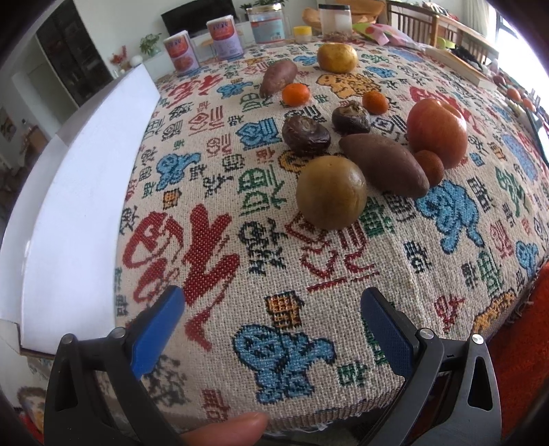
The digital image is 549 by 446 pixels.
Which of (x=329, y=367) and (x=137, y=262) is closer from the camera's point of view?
(x=329, y=367)

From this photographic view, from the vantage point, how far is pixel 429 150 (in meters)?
0.14

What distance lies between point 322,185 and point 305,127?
80 millimetres

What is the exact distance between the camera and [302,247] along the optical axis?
0.472ft

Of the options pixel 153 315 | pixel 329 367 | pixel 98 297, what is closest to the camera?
pixel 153 315

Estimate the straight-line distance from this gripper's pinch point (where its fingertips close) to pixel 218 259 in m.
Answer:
0.05

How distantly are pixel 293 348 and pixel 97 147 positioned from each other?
26.8cm

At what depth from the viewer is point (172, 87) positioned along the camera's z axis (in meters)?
0.36

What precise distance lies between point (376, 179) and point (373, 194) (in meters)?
0.01

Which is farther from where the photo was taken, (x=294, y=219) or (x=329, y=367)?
(x=294, y=219)

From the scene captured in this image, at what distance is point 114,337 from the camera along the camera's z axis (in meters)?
0.06

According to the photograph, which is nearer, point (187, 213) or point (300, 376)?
point (300, 376)

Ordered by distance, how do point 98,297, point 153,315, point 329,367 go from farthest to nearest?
point 98,297, point 329,367, point 153,315

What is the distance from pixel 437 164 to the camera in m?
0.12

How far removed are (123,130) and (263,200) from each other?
0.763 feet

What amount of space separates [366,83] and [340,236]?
0.833 ft

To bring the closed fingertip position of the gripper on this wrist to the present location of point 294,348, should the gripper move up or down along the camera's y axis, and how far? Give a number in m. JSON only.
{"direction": "down", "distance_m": 0.039}

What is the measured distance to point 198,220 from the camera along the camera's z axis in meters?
0.17

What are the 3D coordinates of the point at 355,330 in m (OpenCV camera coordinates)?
(0.051, 0.063, 0.112)

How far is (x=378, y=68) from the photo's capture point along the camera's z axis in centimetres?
26.5

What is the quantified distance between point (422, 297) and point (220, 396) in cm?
14.9

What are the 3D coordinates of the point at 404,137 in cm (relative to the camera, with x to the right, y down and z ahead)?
(14.0, -9.5, 17.6)

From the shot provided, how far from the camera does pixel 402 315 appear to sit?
77 mm

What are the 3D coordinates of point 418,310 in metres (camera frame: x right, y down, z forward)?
(0.096, 0.055, 0.106)

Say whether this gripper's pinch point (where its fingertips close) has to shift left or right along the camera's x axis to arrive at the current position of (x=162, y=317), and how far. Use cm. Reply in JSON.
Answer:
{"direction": "left", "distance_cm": 5.0}

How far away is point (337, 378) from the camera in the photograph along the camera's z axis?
0.326ft

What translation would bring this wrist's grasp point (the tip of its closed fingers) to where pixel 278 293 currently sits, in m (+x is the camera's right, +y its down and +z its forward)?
(0.005, 0.008, 0.002)
